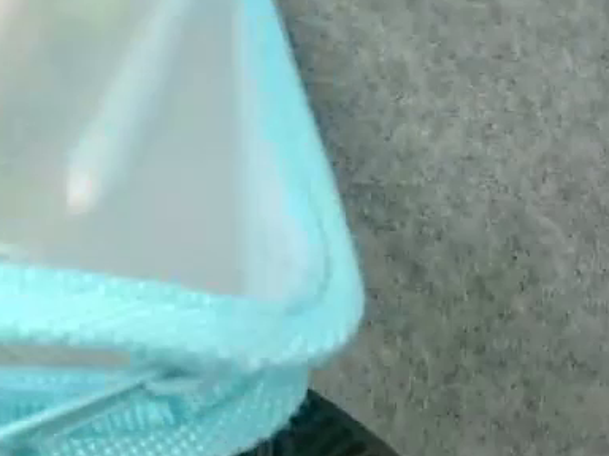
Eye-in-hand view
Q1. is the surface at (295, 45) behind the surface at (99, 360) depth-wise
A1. Yes.

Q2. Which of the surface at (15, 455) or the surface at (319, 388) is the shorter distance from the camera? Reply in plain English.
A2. Measured from the camera, the closer of the surface at (15, 455) and the surface at (319, 388) is the surface at (15, 455).

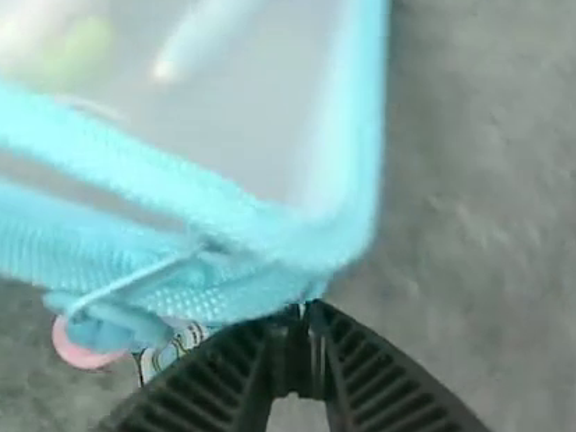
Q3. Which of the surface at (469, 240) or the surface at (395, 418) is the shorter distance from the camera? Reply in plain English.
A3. Measured from the camera, the closer of the surface at (469, 240) and the surface at (395, 418) is the surface at (395, 418).

